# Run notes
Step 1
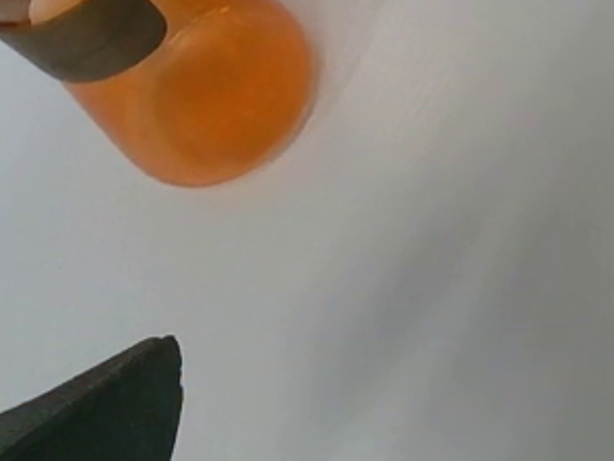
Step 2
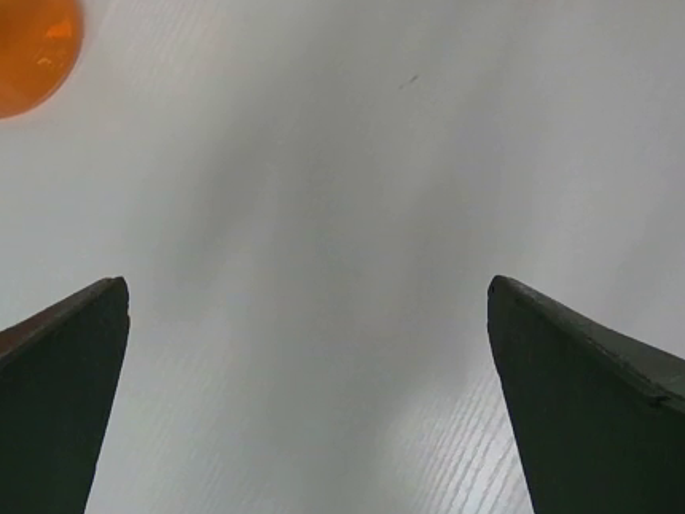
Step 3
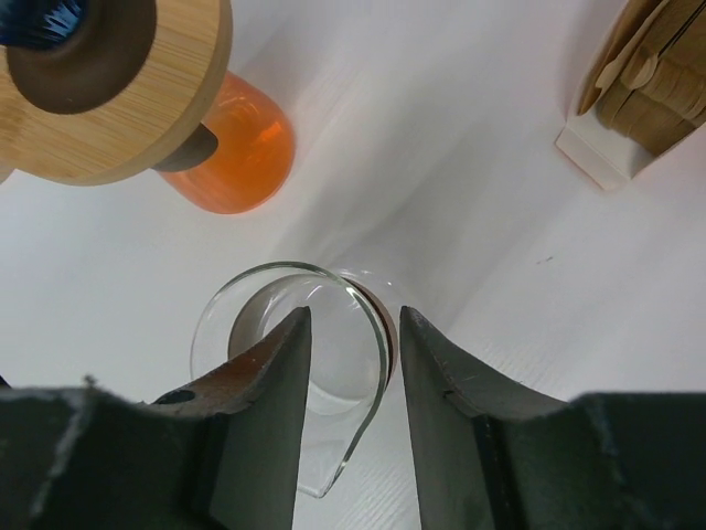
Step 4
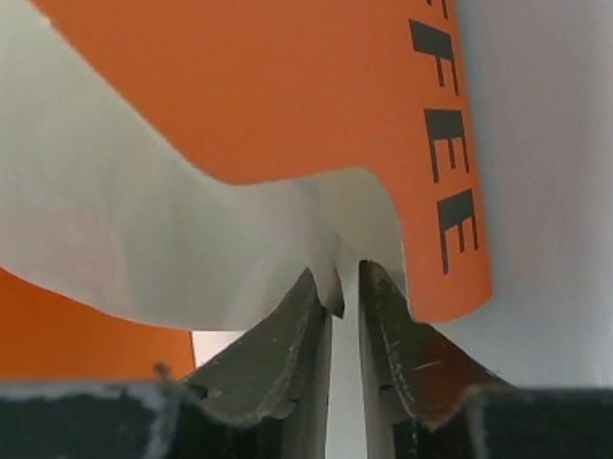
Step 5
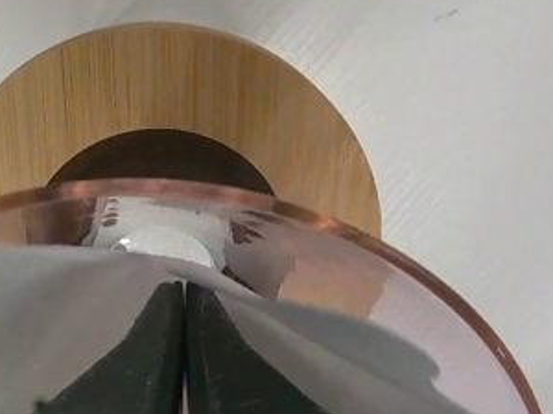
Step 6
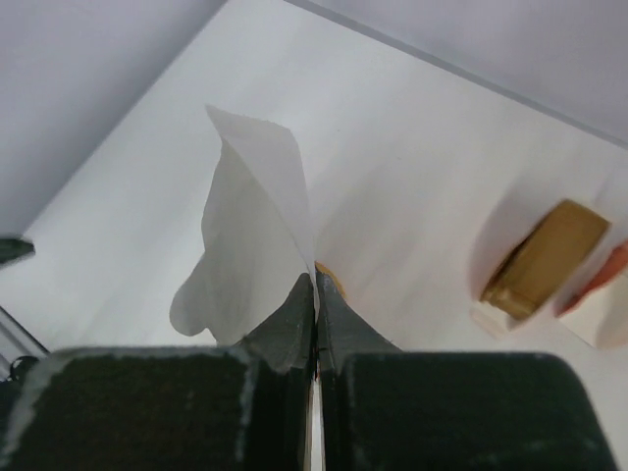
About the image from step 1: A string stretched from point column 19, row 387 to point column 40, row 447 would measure 28.3 centimeters.
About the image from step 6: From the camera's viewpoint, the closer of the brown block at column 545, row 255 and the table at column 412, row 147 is the brown block.
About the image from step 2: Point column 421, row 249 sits 28.2 centimeters from the camera.
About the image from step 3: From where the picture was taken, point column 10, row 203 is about 34.0 centimeters away.
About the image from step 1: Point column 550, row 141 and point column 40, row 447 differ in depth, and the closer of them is point column 40, row 447.
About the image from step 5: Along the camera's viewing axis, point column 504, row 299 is 38.9 centimeters out.
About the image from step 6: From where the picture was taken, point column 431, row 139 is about 58.1 centimeters away.
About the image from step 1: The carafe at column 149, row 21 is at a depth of 26.9 centimeters.
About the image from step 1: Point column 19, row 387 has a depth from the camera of 36.4 centimeters.
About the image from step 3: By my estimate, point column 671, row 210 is 25.3 centimeters from the camera.
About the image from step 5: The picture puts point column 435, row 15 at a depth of 32.8 centimeters.
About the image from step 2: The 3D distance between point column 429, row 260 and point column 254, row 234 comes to 8.1 centimeters.
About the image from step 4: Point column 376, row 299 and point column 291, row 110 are 5.0 centimeters apart.
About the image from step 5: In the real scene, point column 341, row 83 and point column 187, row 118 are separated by 16.2 centimeters, point to point.
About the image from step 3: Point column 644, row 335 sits 24.9 centimeters from the camera.
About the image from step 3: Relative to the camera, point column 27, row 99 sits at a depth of 17.2 centimeters.
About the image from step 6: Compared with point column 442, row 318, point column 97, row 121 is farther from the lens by 17.5 centimeters.
